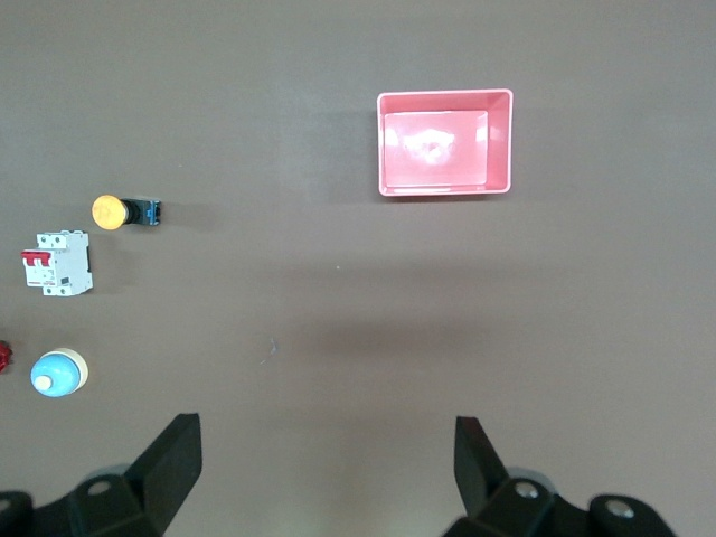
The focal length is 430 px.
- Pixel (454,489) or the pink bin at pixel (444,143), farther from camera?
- pixel (454,489)
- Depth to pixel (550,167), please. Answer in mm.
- 537 millimeters
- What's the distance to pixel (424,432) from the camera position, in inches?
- 23.8 inches
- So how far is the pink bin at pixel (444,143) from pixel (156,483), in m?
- 0.492 meters
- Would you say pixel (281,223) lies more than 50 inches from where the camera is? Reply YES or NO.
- NO
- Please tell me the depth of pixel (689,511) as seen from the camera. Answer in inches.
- 24.2 inches
